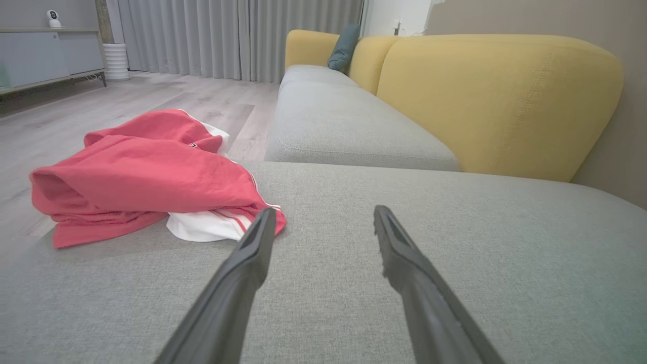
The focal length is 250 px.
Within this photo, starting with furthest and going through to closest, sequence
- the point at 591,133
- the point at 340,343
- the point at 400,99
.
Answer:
the point at 400,99 > the point at 591,133 > the point at 340,343

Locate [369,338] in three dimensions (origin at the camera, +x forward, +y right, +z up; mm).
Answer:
(196, 37, -117)

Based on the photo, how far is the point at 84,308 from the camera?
192mm

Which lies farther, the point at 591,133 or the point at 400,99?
the point at 400,99

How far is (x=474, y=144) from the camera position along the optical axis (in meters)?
0.721

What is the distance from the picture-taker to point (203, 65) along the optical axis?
331.5cm

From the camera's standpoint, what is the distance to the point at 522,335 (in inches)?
8.17

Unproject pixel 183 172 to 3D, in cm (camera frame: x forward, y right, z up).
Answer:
(26.5, -15.1, 2.2)

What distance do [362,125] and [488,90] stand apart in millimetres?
364

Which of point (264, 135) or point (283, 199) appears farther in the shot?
point (264, 135)

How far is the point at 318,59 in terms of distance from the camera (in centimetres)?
258.7

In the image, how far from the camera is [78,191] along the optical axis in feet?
0.803

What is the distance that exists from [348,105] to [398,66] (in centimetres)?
56.8

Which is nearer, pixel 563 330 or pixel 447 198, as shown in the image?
pixel 563 330

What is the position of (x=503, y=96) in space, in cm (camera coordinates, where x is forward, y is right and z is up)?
(62.8, 47.1, 25.0)

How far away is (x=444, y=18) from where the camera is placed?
1445 mm

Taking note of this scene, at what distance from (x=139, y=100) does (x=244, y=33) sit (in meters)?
1.809

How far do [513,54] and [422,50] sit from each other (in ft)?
1.757

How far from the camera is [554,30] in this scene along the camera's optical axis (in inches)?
31.33

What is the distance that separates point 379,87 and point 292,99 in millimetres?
765

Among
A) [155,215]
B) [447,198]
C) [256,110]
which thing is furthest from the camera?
[256,110]

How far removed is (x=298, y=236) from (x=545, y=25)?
3.886 ft

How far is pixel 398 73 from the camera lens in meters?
1.281
